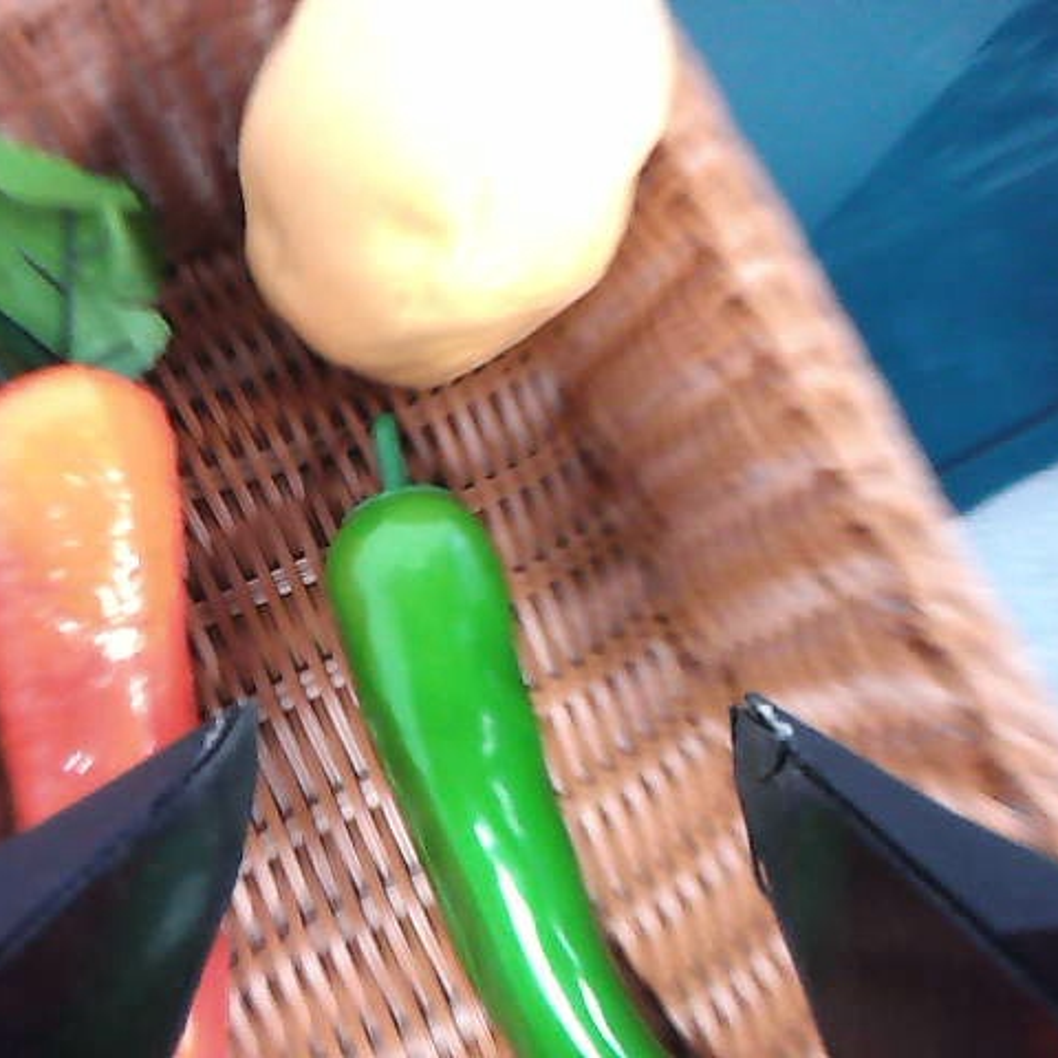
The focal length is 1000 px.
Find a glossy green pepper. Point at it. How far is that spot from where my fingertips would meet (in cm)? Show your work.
Where the fingertips would meet: pixel (498, 732), depth ≈ 13.3 cm
Glossy green pepper: pixel (452, 750), depth ≈ 17.5 cm
Forward = object depth - fingertip depth = 17.5 - 13.3 = 4.2 cm
Right of the fingertips ≈ -0.8 cm
Down from the fingertips ≈ 1.2 cm
Straight-line distance = sqrt(forward^2 + right^2 + down^2) = sqrt(4.2^2 + (-0.8)^2 + 1.2^2) = 4.4 cm
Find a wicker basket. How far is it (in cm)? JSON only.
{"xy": [748, 486], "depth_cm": 18.9}
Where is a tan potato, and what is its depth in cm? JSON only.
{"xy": [437, 166], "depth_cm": 15.5}
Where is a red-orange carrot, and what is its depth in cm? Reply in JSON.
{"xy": [67, 552], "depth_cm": 17.2}
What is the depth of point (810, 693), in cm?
19.1
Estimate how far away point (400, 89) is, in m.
0.153
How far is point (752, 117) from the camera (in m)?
0.250
